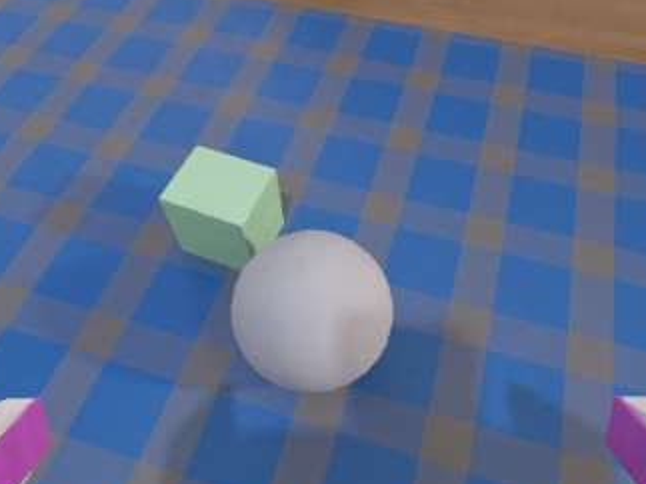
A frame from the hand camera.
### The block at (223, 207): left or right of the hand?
left

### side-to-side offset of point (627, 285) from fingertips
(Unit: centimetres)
15.0 to the right

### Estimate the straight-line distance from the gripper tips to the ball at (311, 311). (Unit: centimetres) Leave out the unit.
8.1

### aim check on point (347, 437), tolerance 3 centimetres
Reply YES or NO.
NO.

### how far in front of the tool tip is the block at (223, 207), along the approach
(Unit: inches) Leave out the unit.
5.5

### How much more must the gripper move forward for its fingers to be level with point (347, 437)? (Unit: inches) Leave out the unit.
3.8

